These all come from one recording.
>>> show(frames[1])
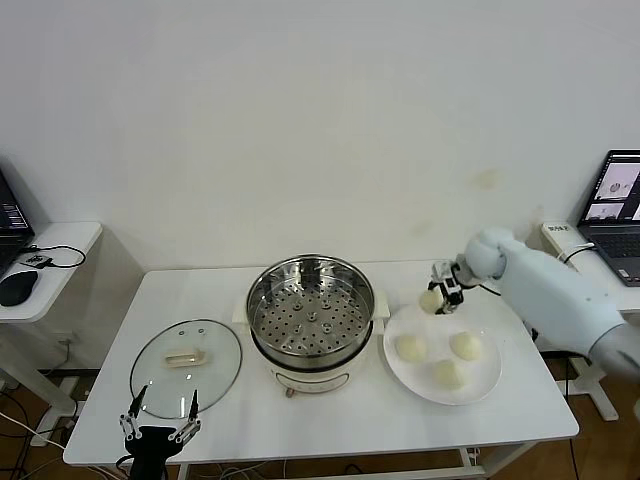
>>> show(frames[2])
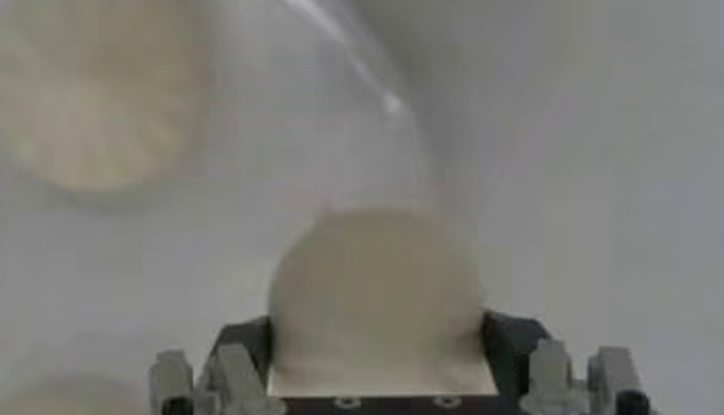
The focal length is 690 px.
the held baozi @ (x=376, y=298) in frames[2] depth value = 8.9 in
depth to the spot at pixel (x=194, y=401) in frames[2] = 6.3 in
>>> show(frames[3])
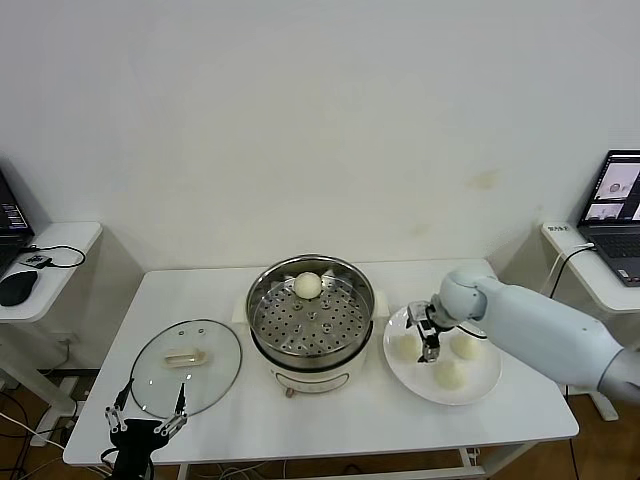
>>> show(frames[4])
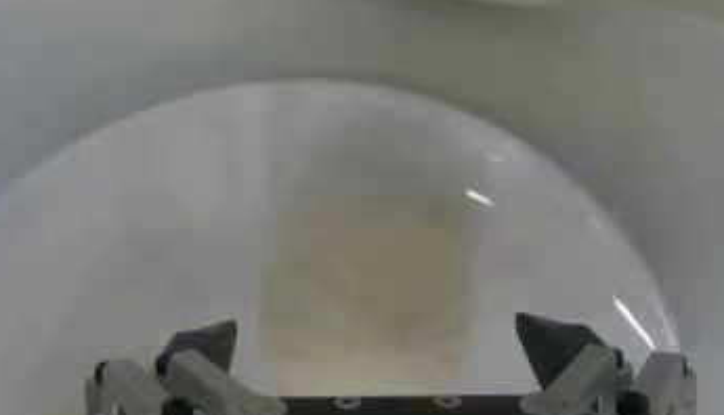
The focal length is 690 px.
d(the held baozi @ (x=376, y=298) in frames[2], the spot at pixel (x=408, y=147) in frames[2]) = 3.2 in
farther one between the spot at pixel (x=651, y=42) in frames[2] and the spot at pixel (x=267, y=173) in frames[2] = the spot at pixel (x=651, y=42) in frames[2]
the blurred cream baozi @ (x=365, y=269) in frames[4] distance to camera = 10.2 in
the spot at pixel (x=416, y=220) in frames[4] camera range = 10.2 in
